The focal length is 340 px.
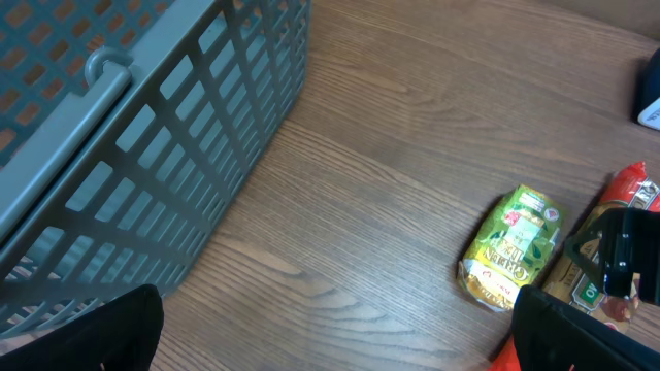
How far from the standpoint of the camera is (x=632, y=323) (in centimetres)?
35.6

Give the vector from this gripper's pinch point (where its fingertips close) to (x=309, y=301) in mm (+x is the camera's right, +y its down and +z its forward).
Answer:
(-23, 91, 268)

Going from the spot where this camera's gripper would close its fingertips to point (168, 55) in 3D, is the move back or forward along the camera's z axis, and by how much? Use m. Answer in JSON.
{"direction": "forward", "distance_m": 0.058}

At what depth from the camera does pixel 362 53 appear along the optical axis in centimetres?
48.3

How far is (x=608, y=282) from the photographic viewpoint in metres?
0.247

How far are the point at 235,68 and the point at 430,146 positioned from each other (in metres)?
0.274

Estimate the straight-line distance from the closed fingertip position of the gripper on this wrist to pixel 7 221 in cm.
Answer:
12.2

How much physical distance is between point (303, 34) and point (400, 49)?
0.210m

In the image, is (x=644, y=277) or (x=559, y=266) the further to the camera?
(x=559, y=266)

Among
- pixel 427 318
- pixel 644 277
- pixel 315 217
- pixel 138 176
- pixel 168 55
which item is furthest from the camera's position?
pixel 315 217

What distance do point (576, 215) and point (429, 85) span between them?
0.809ft

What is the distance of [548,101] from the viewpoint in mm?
456

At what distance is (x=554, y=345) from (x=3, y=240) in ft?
0.591

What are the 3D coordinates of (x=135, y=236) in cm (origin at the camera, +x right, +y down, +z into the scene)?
(-12.9, 3.3, 21.9)

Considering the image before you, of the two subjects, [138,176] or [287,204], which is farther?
[287,204]

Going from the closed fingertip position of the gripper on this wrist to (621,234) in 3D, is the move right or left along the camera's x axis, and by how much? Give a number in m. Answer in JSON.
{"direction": "right", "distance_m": 0.215}

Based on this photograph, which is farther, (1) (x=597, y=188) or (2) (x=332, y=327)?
(1) (x=597, y=188)

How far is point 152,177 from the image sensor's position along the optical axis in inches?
7.96

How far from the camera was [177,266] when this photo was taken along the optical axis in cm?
32.2

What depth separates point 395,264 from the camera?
1.238 ft

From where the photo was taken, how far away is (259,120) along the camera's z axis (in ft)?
1.076

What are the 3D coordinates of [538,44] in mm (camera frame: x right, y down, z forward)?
(306, -210, 491)

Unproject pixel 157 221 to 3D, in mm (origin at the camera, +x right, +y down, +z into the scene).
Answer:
(-124, 25, 237)

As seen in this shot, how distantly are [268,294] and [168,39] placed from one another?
0.922 feet

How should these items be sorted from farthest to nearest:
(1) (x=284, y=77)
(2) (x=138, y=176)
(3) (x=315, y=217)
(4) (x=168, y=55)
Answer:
(3) (x=315, y=217) → (1) (x=284, y=77) → (2) (x=138, y=176) → (4) (x=168, y=55)

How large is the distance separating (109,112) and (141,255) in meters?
0.135

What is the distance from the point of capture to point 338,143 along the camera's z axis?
1.412 ft
